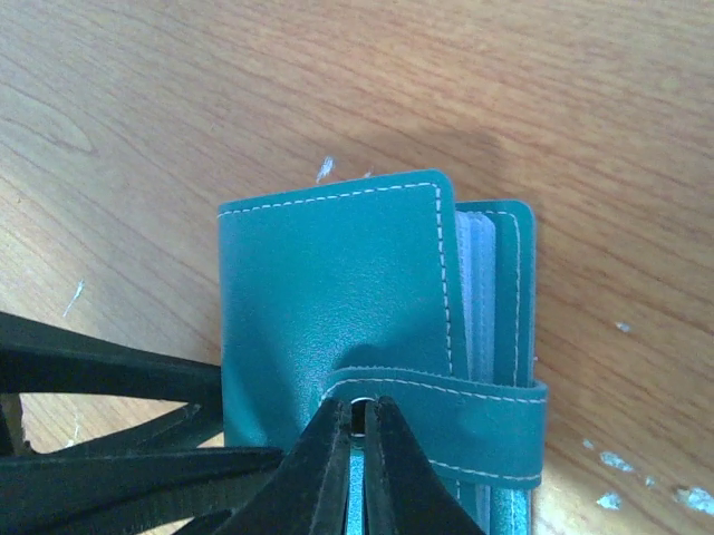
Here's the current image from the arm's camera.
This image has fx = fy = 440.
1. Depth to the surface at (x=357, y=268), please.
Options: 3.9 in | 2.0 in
3.9 in
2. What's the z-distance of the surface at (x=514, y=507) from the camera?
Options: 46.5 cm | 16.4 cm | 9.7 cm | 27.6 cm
9.7 cm
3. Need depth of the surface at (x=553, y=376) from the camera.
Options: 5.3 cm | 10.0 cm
10.0 cm
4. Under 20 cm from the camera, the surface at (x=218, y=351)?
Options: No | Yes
Yes
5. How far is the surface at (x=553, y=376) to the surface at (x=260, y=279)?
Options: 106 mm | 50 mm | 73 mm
73 mm
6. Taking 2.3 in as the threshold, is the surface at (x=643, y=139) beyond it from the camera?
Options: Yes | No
Yes
